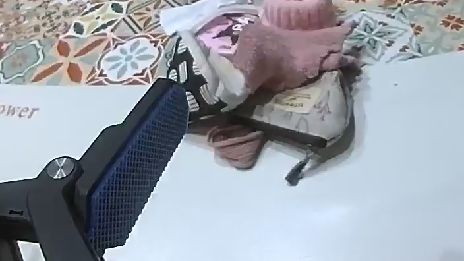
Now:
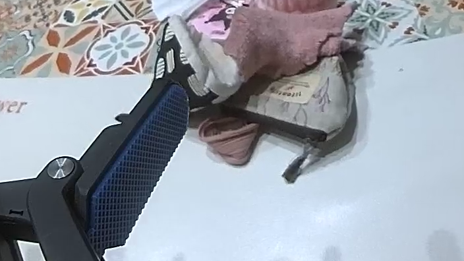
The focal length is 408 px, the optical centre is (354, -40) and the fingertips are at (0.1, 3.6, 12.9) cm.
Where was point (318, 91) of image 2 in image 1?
[319, 102]
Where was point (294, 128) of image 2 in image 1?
[296, 135]
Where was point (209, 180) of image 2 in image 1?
[214, 183]
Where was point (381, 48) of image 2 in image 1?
[378, 64]
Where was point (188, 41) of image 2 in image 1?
[199, 54]
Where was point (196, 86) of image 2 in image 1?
[207, 95]
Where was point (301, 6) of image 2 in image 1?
[303, 24]
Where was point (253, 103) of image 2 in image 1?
[259, 112]
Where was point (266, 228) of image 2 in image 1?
[268, 229]
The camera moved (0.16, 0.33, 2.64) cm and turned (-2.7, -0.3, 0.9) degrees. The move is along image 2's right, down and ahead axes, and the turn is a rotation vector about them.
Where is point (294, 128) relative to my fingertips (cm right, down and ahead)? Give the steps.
Match in image 1: (296, 135)
Lens distortion: too large to triangulate
Estimated depth ≈ 25.4 cm
Right of the camera ≈ -4.0 cm
Down from the camera ≈ 11.2 cm
Offset = (right, down, depth) − fingertips = (-4.0, 11.2, 25.4) − (0.1, 3.6, 12.9) = (-4.1, 7.6, 12.5) cm
Between the fingers? no
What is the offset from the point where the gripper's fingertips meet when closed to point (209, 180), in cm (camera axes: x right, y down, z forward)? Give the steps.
Match in image 1: (214, 183)
Lens distortion: too large to triangulate
Estimated depth ≈ 23.7 cm
Right of the camera ≈ -9.9 cm
Down from the camera ≈ 15.1 cm
Offset = (right, down, depth) − fingertips = (-9.9, 15.1, 23.7) − (0.1, 3.6, 12.9) = (-10.0, 11.5, 10.8) cm
Between the fingers? no
